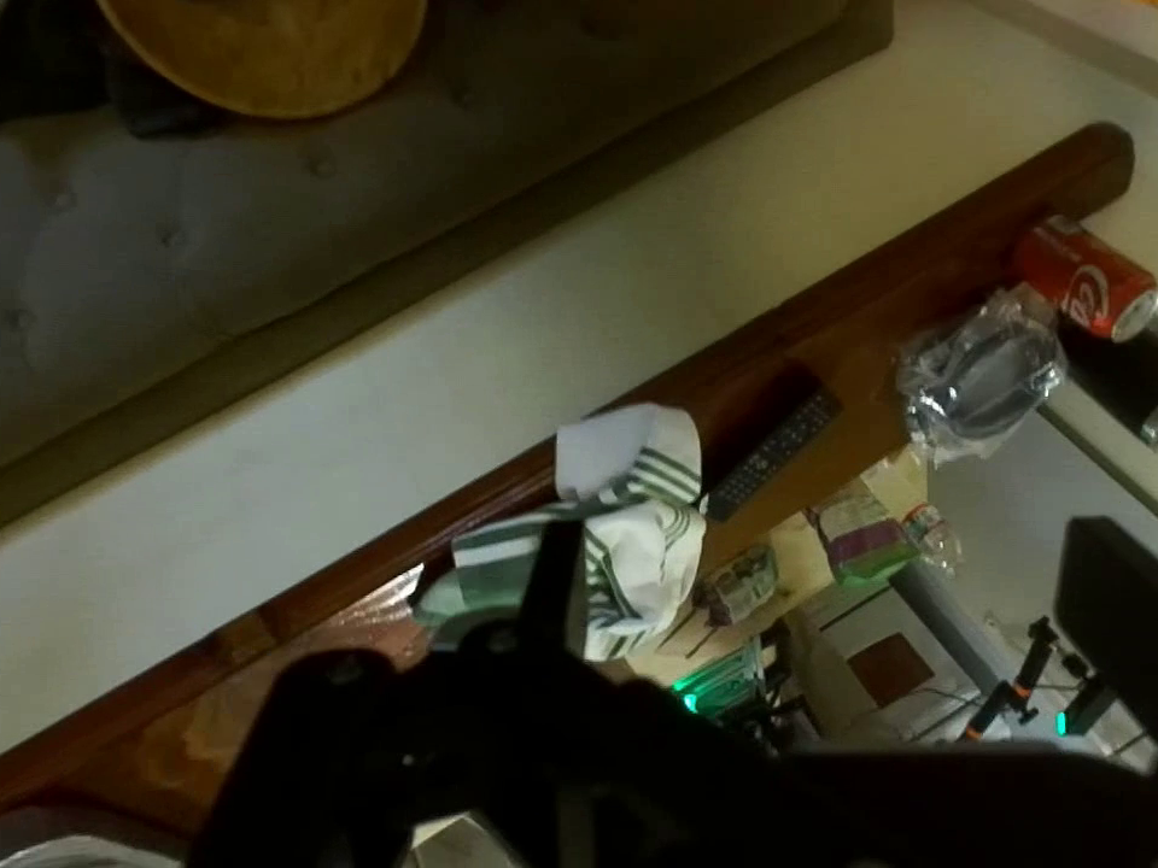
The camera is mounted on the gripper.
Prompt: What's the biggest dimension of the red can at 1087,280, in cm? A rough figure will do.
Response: It's about 13 centimeters long.

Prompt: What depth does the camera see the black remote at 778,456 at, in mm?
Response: 805 millimeters or so.

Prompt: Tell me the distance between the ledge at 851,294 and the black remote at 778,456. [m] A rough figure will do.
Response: Estimated: 0.16 meters.

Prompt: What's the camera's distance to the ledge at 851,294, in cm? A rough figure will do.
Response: I'd say 77 centimeters.

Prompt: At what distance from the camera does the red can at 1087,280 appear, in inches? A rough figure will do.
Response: 30 inches, roughly.

